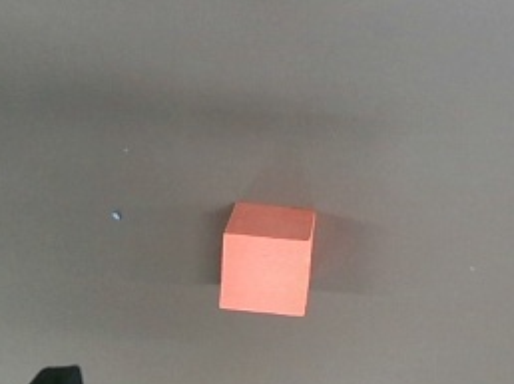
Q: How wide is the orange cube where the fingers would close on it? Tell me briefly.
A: About 0.061 metres, judging by the image.
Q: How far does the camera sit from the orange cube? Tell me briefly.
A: 0.543 metres.
